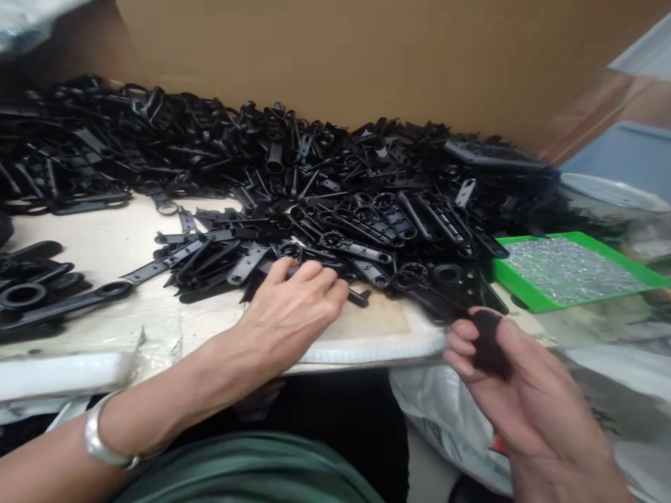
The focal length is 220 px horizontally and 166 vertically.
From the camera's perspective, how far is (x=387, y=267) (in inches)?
11.55

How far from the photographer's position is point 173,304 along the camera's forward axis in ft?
0.759

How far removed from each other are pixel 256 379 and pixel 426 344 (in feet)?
0.628

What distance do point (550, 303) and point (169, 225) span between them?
56.7cm

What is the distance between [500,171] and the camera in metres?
0.479

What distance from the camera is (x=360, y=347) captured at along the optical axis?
9.22 inches

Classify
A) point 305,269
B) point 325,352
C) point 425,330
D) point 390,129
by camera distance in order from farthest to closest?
point 390,129, point 425,330, point 325,352, point 305,269

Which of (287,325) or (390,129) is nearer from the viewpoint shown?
(287,325)

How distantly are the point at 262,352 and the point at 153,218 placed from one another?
347 millimetres

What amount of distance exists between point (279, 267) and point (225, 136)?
1.109ft

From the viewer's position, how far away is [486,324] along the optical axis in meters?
0.209

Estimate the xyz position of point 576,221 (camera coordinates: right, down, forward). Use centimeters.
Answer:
(47.9, -8.0, 49.3)

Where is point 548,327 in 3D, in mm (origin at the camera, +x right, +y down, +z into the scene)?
(270, 130, 311)

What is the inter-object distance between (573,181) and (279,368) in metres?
0.734

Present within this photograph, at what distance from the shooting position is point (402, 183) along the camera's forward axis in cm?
39.9

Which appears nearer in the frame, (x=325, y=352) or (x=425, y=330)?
(x=325, y=352)

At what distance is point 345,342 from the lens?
23.6 cm

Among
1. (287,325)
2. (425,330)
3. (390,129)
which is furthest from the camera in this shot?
(390,129)

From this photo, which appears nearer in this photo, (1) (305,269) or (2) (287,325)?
(2) (287,325)

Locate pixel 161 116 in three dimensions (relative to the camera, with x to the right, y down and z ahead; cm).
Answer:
(-27.8, -28.3, 31.7)

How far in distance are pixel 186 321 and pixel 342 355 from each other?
172mm

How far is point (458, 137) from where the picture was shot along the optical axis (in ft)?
1.729

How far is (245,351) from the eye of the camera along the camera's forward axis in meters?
0.141
